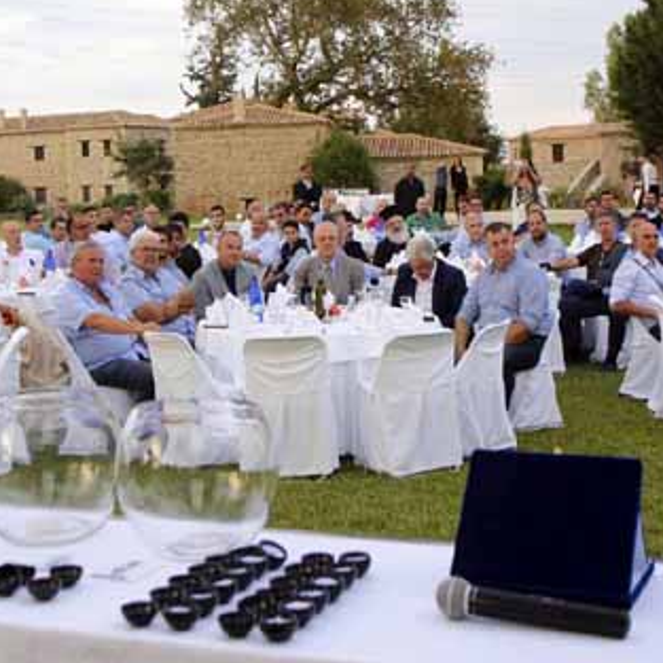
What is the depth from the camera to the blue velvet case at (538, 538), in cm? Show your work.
Edges: (450, 563), (652, 564)
Real size parallel to the image plane ≈ 33.3 cm
Size in pixels = √((652 − 450)² + (564 − 563)²) = 202 px
Focal length ≈ 1200 px
Distance from the camera = focal length × real size ÷ size in pixels = 1200 × 33.3 ÷ 202 = 197.8 cm
